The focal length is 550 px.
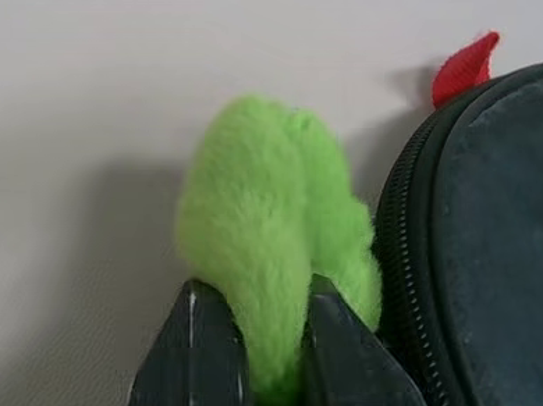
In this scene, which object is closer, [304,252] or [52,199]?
[304,252]

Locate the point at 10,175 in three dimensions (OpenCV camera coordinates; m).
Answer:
(-0.057, -0.006, 0.115)

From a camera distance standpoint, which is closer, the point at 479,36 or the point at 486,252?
the point at 486,252

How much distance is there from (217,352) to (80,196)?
64 mm

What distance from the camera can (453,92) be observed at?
16.5cm

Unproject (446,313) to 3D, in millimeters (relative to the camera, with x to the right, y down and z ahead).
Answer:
(32, 20, 104)

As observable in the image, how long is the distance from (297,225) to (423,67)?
113 millimetres

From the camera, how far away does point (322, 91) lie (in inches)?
6.22

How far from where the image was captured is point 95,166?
122 millimetres

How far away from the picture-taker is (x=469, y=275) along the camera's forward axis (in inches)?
4.43

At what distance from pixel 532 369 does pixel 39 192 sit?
4.14 inches

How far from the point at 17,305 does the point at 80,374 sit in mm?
19

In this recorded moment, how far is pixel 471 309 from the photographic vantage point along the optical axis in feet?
0.353

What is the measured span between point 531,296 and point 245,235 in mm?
72

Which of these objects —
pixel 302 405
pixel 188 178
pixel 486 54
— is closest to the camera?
pixel 302 405

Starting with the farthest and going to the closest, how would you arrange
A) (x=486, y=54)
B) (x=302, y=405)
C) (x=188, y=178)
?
(x=486, y=54), (x=188, y=178), (x=302, y=405)

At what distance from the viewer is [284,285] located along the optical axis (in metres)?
0.073

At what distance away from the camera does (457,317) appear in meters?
0.104

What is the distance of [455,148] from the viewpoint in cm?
13.1

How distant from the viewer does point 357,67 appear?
16.9 cm

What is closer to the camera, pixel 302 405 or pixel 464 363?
pixel 302 405

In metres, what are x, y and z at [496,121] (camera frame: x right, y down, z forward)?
(0.054, -0.020, 0.143)
